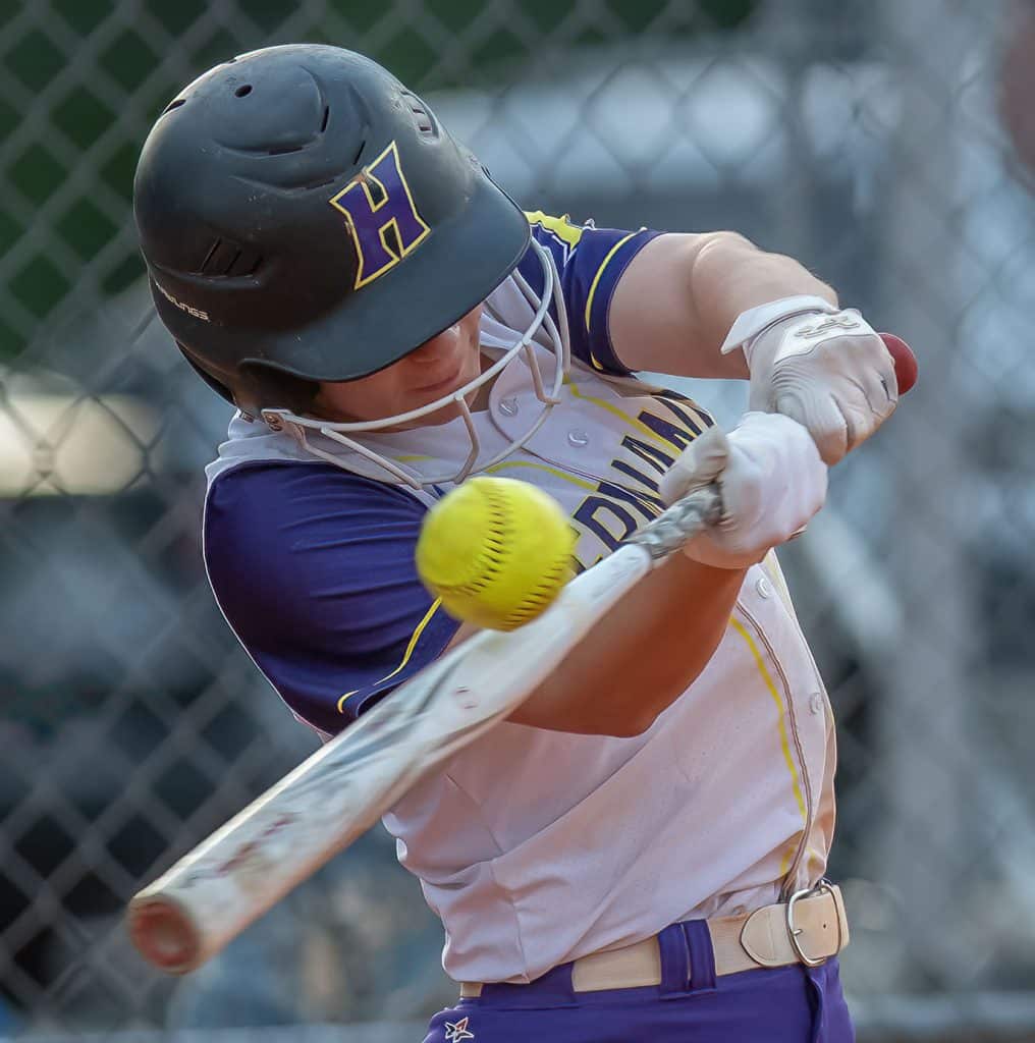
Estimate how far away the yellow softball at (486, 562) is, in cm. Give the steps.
Edges: (415, 553), (575, 553)
Physical size: about 12.2 cm
Apparent size = 575 - 415 = 160 px
Focal length: about 17950 px
Depth = focal length * physical size / apparent size = 17950 * 12.2 / 160 = 1368.7 cm
